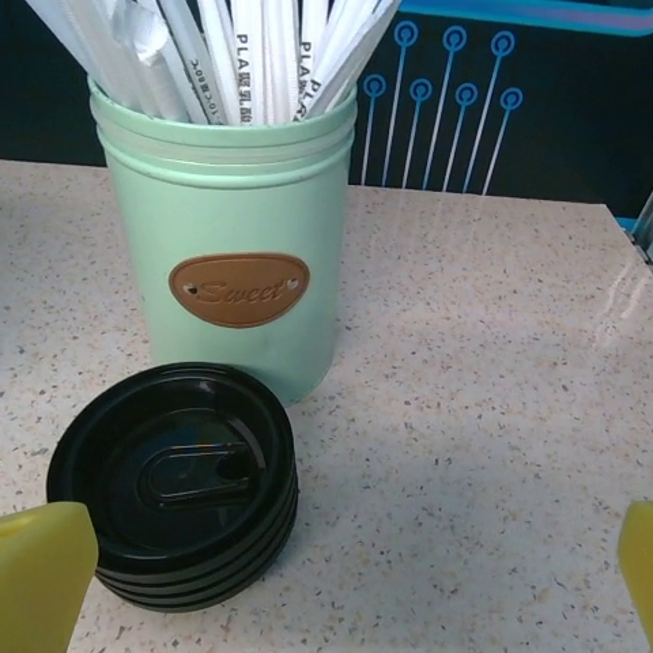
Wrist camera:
Lining my fingers up with the mint-green holder @ column 202, row 189 takes a sideways move of 0.05 meters to the left.
To face the mint-green holder @ column 202, row 189 head-on, the arm should shift in its camera frame up.
The approach-axis offset between the TCP and the mint-green holder @ column 202, row 189 is 0.13 meters.
